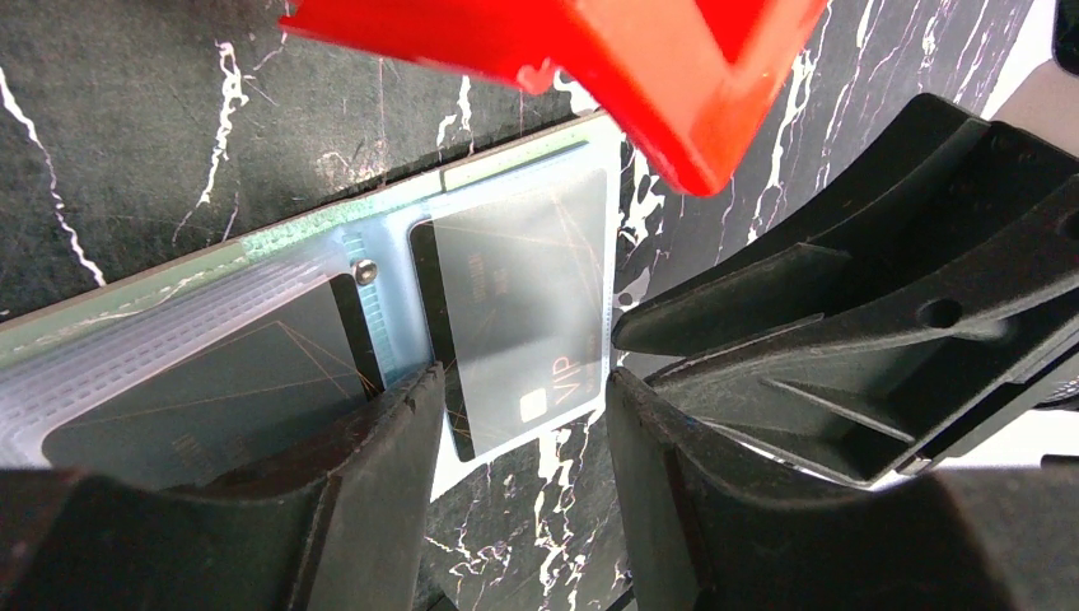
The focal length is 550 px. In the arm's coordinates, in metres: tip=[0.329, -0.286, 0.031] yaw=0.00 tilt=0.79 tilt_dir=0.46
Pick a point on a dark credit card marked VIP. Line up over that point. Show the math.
Dark credit card marked VIP: pixel (522, 306)
Going straight down, the gripper lands at: (494, 357)
Offset right in the image ≈ 0.010 m
Offset up in the image ≈ 0.013 m
Image right, in the arm's axes = (cos(yaw), sin(yaw)) = (cos(0.00), sin(0.00)) = (1.000, 0.000)
Image up, in the arm's axes = (-sin(yaw), cos(yaw)) = (0.000, 1.000)
Move = offset right × image right + offset up × image up = 0.010 × (1.000, 0.000) + 0.013 × (0.000, 1.000) = (0.010, 0.013) m
Goal = tip + move = (0.329, -0.286) + (0.010, 0.013) = (0.339, -0.273) m
Length of the move = √(0.010² + 0.013²) = 0.016 m
Lined up before the move (within 0.02 m)? 0.016 < 0.02, so yes
